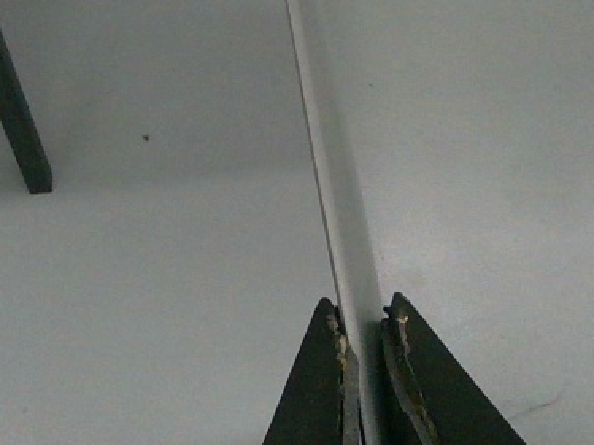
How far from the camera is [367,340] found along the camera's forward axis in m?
0.095

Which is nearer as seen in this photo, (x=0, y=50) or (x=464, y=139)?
(x=464, y=139)

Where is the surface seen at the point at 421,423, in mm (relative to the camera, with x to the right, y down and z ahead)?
(15, 24, 78)

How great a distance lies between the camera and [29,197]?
3.360 feet

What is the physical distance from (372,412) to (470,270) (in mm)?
33

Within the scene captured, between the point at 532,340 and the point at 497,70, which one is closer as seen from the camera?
the point at 532,340

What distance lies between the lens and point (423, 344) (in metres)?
0.085

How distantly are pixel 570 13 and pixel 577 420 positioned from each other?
0.087 m

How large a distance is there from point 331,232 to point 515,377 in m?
0.038

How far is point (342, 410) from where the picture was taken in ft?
0.254

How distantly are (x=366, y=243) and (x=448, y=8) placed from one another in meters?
0.061

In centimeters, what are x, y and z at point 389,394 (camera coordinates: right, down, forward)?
(1.3, 2.3, 8.9)

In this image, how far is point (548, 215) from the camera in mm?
116

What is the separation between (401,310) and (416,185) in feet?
0.117

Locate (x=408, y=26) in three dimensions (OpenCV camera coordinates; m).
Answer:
(0.024, -0.043, 0.136)

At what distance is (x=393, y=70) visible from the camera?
130 millimetres

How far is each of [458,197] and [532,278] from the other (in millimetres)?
19

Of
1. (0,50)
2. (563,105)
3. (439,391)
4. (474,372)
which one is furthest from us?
(0,50)

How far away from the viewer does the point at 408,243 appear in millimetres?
113

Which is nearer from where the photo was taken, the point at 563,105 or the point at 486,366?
the point at 486,366

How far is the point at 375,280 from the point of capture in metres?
0.109

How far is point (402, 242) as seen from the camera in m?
0.113

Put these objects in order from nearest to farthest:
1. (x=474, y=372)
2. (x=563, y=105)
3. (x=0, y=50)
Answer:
1. (x=474, y=372)
2. (x=563, y=105)
3. (x=0, y=50)
